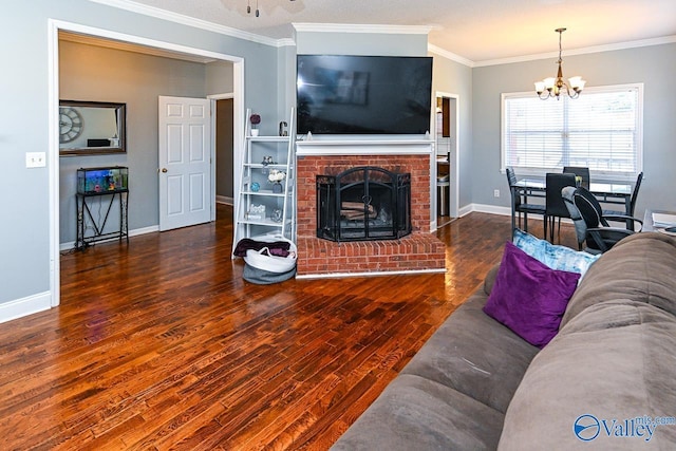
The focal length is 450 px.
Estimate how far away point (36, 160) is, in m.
3.438
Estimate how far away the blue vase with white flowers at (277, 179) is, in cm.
520.7
